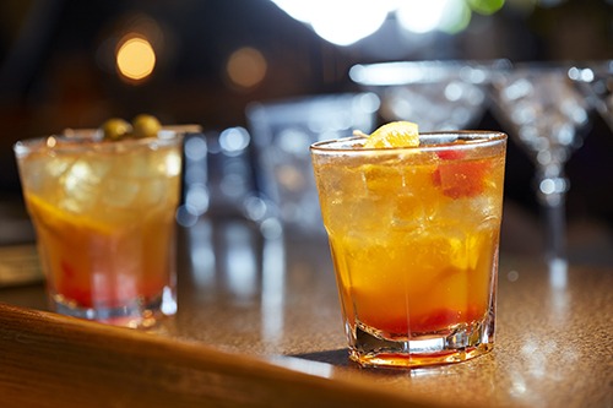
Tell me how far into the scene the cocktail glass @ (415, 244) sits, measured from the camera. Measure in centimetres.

Around 72.7 centimetres.

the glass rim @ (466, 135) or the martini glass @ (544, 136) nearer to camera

I'd say the glass rim.

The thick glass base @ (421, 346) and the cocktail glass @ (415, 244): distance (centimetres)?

I get 4.6 centimetres.

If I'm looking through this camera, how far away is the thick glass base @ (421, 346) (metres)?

Somewhere near 0.729 metres.

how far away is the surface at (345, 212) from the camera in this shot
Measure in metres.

0.736 metres from the camera.

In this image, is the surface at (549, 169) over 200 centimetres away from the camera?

nope

